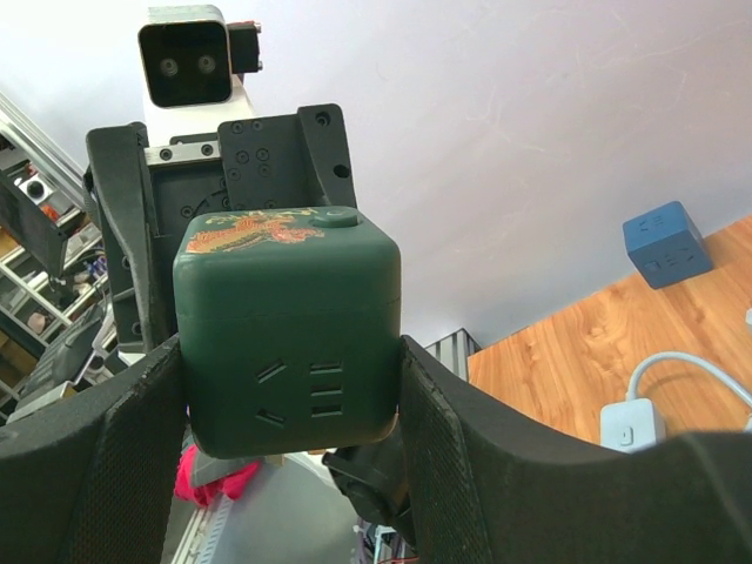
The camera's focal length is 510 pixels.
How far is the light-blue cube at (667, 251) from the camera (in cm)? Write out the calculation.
Physical size ≈ 8.1 cm
Edge pixels: (649, 210), (680, 281)
Apparent size = √((680 - 649)² + (281 - 210)²) = 77 px
Depth = focal length × physical size / apparent size = 510 × 8.1 / 77 = 53.6 cm
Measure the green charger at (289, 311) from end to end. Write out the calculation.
Physical size ≈ 6.7 cm
Edge pixels: (282, 209), (299, 451)
Apparent size = √((299 - 282)² + (451 - 209)²) = 243 px
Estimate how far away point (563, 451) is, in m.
0.064
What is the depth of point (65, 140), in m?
0.737
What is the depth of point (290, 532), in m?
0.692
